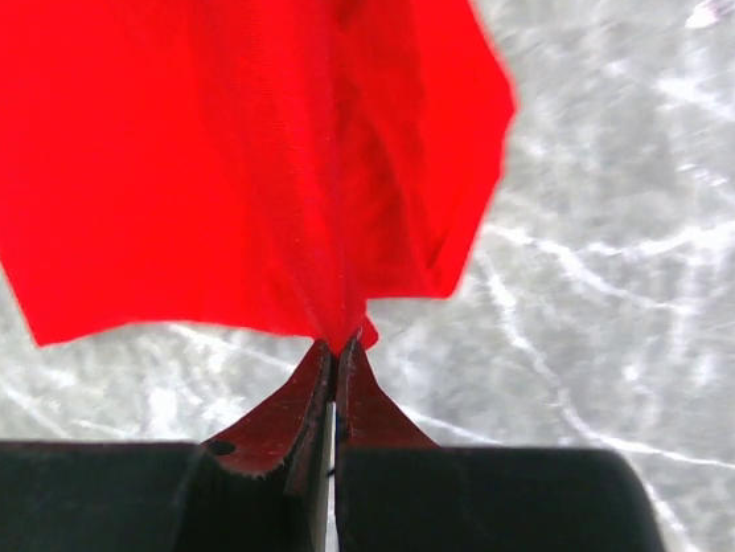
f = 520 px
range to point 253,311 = 24.5 centimetres
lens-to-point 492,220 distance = 23.3 centimetres
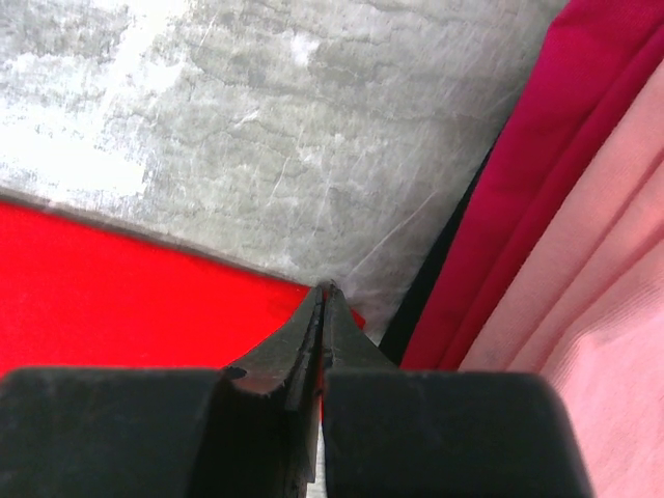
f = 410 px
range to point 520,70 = 12.1 centimetres
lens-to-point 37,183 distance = 12.2 centimetres
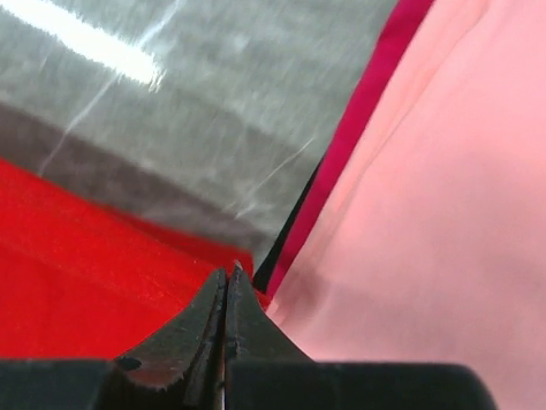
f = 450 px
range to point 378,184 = 18.2 centimetres
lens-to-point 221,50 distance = 23.1 centimetres
